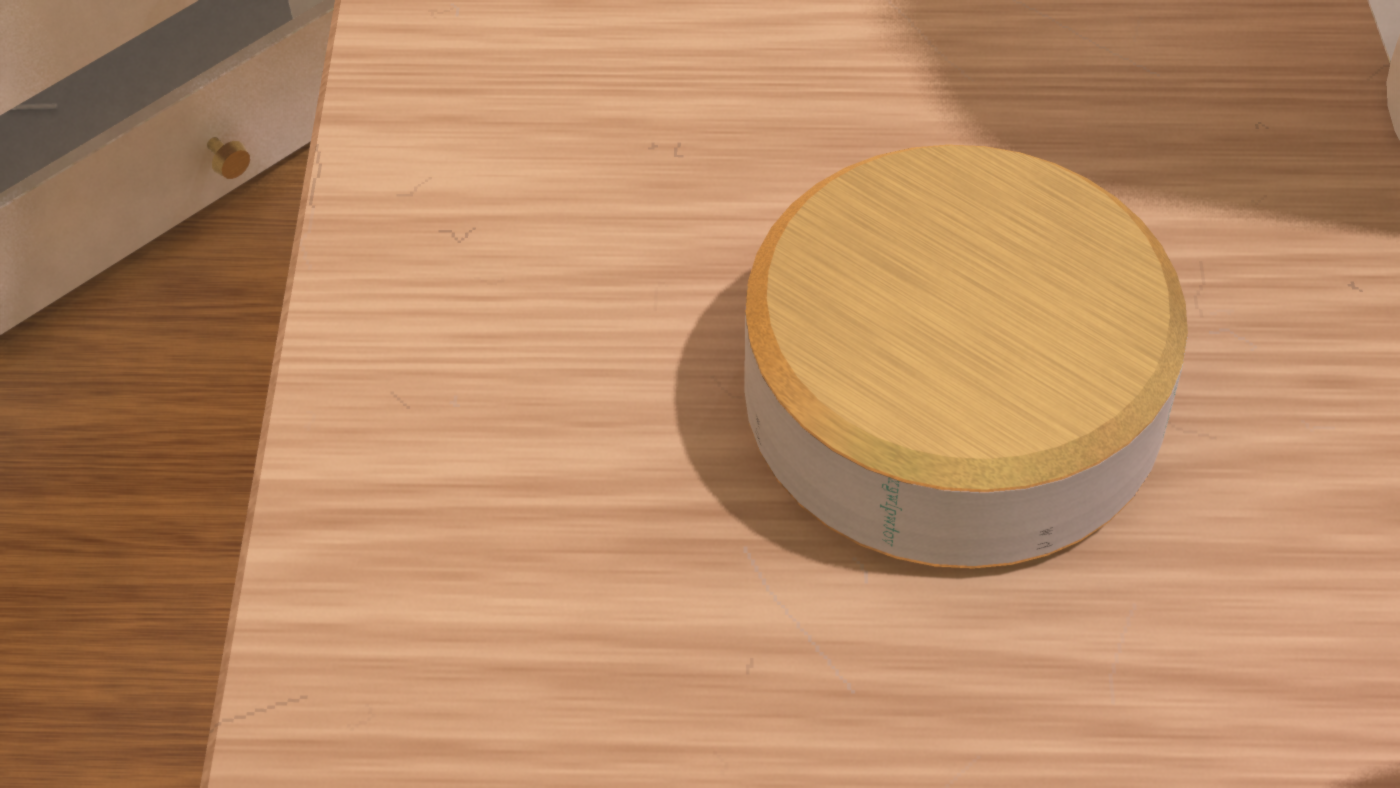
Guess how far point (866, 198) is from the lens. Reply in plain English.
Approximately 44.6cm.
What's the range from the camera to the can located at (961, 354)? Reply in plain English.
Roughly 42.2cm from the viewpoint.
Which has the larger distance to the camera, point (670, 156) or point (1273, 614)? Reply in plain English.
Point (670, 156) is more distant.
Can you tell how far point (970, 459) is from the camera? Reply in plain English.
Estimated at 40.8cm.
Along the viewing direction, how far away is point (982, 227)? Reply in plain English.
About 44.1cm.
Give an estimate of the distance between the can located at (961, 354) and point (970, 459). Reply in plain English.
About 2.4cm.
